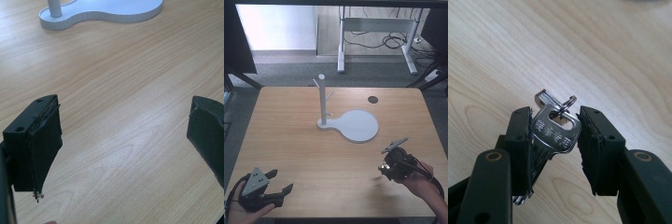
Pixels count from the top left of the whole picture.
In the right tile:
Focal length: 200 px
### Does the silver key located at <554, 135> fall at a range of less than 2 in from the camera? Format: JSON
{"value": false}

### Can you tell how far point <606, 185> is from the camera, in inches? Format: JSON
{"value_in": 3.1}

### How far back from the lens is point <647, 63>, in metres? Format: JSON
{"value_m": 0.207}

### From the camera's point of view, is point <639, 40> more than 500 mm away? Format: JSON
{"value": false}

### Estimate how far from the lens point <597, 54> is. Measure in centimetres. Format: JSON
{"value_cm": 19.9}

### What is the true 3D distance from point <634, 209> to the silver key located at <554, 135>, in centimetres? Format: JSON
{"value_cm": 4.0}

